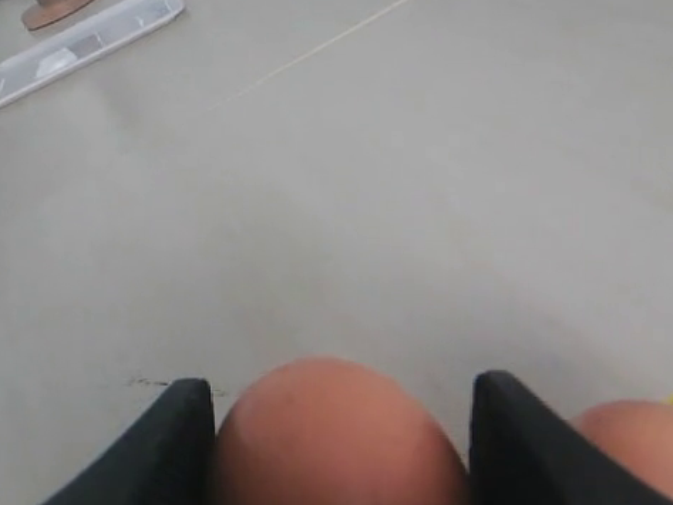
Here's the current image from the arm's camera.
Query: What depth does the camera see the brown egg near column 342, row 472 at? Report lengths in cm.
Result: About 9.6 cm.
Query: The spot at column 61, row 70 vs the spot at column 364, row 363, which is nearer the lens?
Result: The spot at column 364, row 363.
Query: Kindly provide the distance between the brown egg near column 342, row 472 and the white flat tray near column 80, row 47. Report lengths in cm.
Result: About 83.1 cm.
